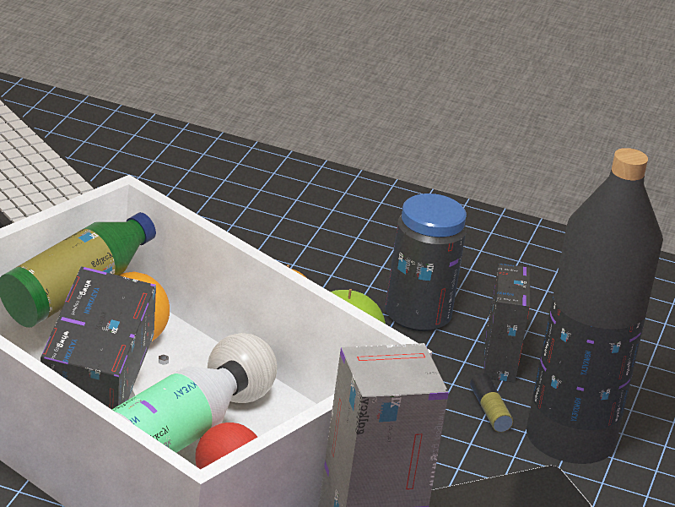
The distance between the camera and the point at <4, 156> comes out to 2.34 metres.
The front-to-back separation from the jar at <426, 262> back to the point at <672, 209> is 1.65 metres.
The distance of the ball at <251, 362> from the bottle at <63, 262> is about 0.20 metres.
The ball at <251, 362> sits 1.98 metres from the camera.
